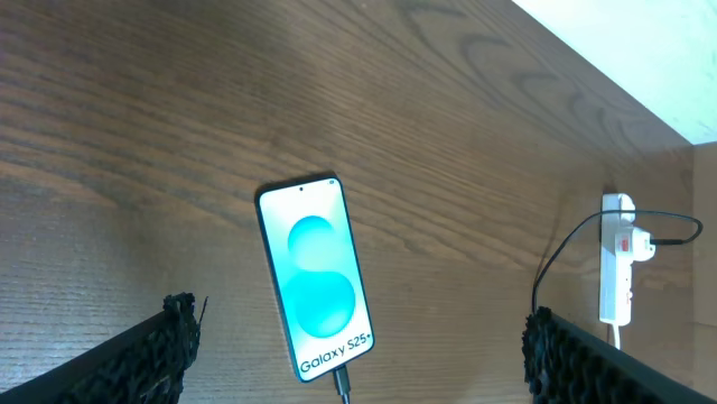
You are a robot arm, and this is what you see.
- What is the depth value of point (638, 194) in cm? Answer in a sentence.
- It's roughly 67.5 cm from the lens.
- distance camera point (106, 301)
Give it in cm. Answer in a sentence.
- I'd estimate 22.6 cm.
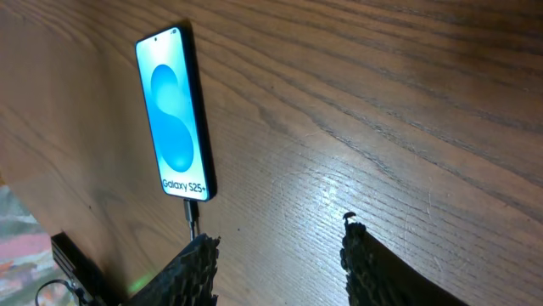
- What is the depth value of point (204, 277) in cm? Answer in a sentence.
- It's roughly 8.7 cm from the lens.
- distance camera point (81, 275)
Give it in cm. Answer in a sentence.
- I'd estimate 47.0 cm.
